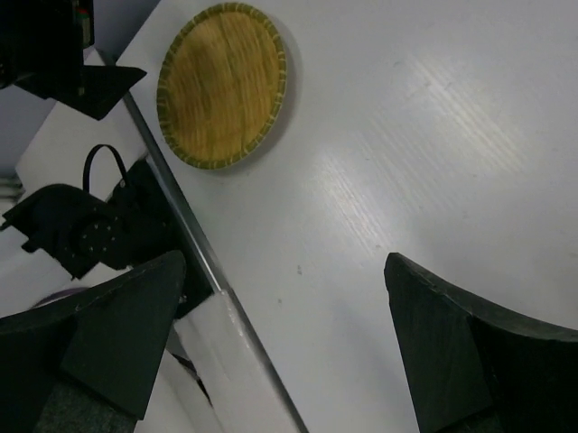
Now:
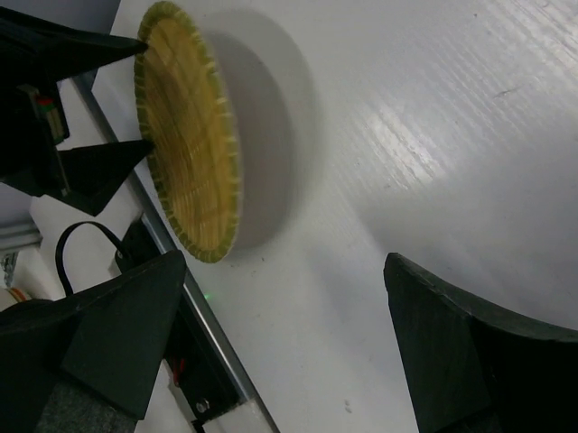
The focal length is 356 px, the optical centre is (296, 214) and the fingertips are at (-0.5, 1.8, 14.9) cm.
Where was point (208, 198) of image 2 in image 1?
[228, 124]
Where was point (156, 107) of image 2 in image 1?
[182, 70]
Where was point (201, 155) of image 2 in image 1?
[227, 98]
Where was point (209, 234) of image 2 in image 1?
[226, 147]
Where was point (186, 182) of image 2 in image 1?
[200, 121]
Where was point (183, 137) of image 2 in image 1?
[206, 89]
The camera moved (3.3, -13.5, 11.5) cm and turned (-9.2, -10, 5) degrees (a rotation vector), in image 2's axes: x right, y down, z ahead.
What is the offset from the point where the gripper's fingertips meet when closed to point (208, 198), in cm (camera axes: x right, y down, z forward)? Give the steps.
Same point in image 1: (228, 124)
Lens distortion: small
Corrected for the turn = (228, 124) rotated by (9.2, 10, -5) degrees = (279, 66)
Shift in y = 66 − 198 = -132 px
Pixels from centre = 66 − 214 = -148 px
Depth = (focal length × move down − pixels from centre × move ahead) / shift = (356 × (-13.5) − (-148) × 11.5) / (-132) = (-4806 − (-1702)) / (-132) = -3104 / (-132) = 23.5 cm
Right of the camera = (x − centre x) × depth / focal length = (208 − 296) × 23.5 / 356 = -5.8 cm
Down from the camera = (y − centre y) × depth / focal length = (198 − 214) × 23.5 / 356 = -1.1 cm
From the fingertips = (right, down, depth) − fingertips = (-5.8, -1.1, 23.5) − (-0.5, 1.8, 14.9) = (-5.3, -2.9, 8.6) cm
Would the fingertips close on that exact spot? no
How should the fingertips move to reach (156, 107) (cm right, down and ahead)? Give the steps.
Same point in image 1: (182, 70)
Lens distortion: small
Corrected for the turn = (182, 70) rotated by (9.2, 10, -5) degrees = (227, 15)
Shift in y = 15 − 107 = -92 px
Pixels from centre = 15 − 214 = -199 px
Depth = (focal length × move down − pixels from centre × move ahead) / shift = (356 × (-13.5) − (-199) × 11.5) / (-92) = (-4806 − (-2288.5)) / (-92) = -2517.5 / (-92) = 27.4 cm
Right of the camera = (x − centre x) × depth / focal length = (156 − 296) × 27.4 / 356 = -10.8 cm
Down from the camera = (y − centre y) × depth / focal length = (107 − 214) × 27.4 / 356 = -8.2 cm
From the fingertips = (right, down, depth) − fingertips = (-10.8, -8.2, 27.4) − (-0.5, 1.8, 14.9) = (-10.3, -10.0, 12.5) cm
Would the fingertips close on that exact spot? no
